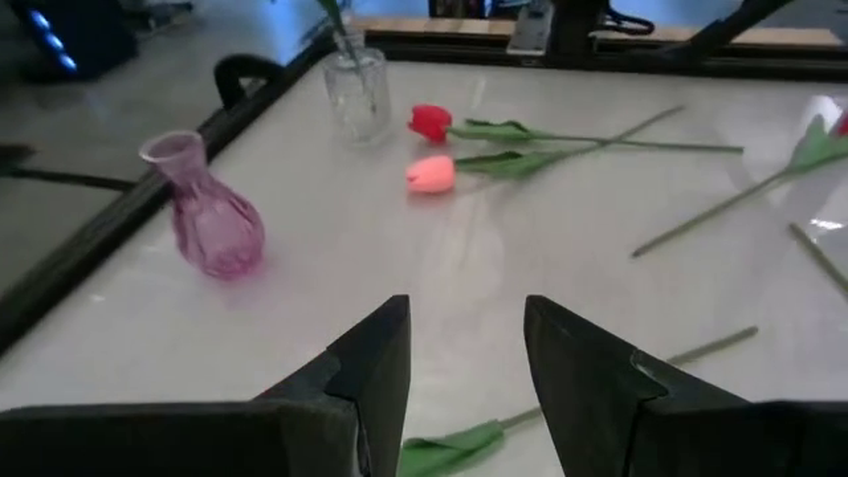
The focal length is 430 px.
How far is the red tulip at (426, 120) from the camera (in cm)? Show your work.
True size ≈ 3.5 cm
Edges: (412, 116), (445, 127)
Apparent size = √((445 − 412)² + (127 − 116)²) = 35 px
Distance from the camera = focal length × true size / apparent size = 430 × 3.5 / 35 = 43.0 cm
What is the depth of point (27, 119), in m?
2.384
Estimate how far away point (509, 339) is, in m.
0.283
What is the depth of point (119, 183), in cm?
189.7
